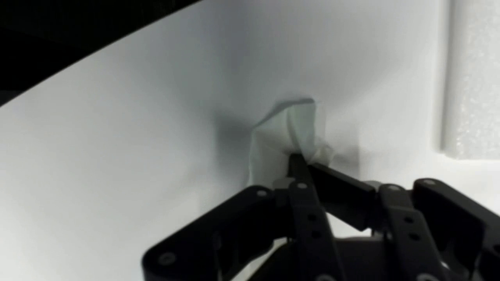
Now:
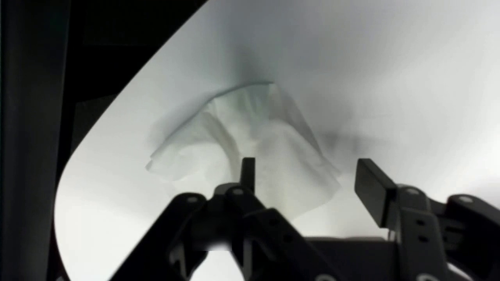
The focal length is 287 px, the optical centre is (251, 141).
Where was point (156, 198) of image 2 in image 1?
[42, 232]
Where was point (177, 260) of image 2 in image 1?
on the gripper
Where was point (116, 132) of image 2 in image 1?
[9, 138]
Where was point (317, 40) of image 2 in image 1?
[278, 89]
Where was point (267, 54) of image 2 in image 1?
[224, 91]
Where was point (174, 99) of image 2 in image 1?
[102, 114]
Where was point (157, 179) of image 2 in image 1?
[51, 207]
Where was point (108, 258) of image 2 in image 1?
out of view
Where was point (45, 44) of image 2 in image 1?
out of view
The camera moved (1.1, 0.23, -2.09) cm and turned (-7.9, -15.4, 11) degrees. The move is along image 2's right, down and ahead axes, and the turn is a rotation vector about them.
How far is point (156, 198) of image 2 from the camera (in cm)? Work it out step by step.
Match in image 1: (42, 232)
Lens distortion: small
Without the rotation = (42, 232) rotated by (7.9, 15.4, -11) degrees = (161, 206)
Disparity in y = 206 − 198 = 8 px, too small to triangulate
Depth by eye ≈ 23.6 cm
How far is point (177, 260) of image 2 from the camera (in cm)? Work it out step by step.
Match in image 1: it moves with the camera, so can't triangulate
Depth by eye ≈ 8.9 cm
